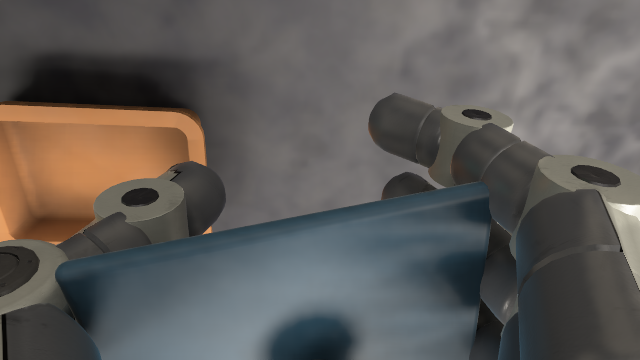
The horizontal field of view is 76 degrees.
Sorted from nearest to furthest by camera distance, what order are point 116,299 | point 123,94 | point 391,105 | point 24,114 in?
point 116,299
point 391,105
point 24,114
point 123,94

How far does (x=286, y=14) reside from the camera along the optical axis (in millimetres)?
268

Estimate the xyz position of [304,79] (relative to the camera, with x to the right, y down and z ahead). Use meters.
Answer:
(-0.011, -0.071, 0.290)

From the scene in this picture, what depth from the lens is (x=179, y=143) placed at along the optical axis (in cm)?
30.5

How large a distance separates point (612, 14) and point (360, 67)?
174mm

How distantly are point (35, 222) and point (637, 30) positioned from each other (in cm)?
46.6

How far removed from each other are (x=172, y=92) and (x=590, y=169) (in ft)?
0.868

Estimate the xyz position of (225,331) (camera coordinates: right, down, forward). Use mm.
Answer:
(-25, 39, 106)

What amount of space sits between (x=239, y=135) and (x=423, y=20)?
0.153m

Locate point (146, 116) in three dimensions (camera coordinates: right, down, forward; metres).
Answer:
(-0.111, -0.041, 0.261)

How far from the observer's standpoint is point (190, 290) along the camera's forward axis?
0.322 feet

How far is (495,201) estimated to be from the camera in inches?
4.05

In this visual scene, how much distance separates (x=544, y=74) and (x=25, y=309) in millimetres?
324

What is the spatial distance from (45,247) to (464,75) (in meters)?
0.274

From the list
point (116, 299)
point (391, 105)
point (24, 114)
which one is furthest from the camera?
point (24, 114)

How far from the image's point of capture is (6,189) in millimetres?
294

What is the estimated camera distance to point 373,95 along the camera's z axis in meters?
0.298

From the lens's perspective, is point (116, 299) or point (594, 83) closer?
point (116, 299)

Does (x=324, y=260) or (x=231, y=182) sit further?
(x=231, y=182)

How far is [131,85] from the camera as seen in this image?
0.938ft

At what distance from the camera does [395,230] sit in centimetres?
10.3

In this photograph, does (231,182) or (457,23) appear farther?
(231,182)

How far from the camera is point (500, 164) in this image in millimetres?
103
